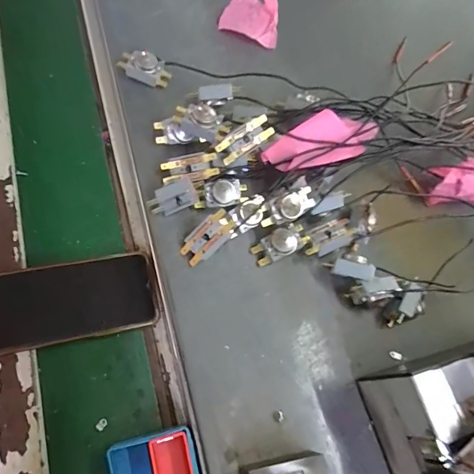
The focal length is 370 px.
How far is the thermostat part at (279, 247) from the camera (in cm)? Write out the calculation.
Endpoints: (256, 265), (309, 237)
True span ~ 6.1 cm
Span in the image = sqrt((309 - 256)**2 + (265 - 237)**2) = 60 px
Depth = focal length * true span / span in the image = 370 * 6.1 / 60 = 37.6 cm
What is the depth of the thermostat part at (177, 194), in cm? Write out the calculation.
Endpoints: (149, 209), (197, 189)
True span ~ 5.3 cm
Span in the image = sqrt((197 - 149)**2 + (209 - 189)**2) = 52 px
Depth = focal length * true span / span in the image = 370 * 5.3 / 52 = 37.7 cm
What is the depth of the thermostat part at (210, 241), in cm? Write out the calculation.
Endpoints: (182, 256), (230, 213)
True span ~ 6.3 cm
Span in the image = sqrt((230 - 182)**2 + (256 - 213)**2) = 64 px
Depth = focal length * true span / span in the image = 370 * 6.3 / 64 = 36.4 cm
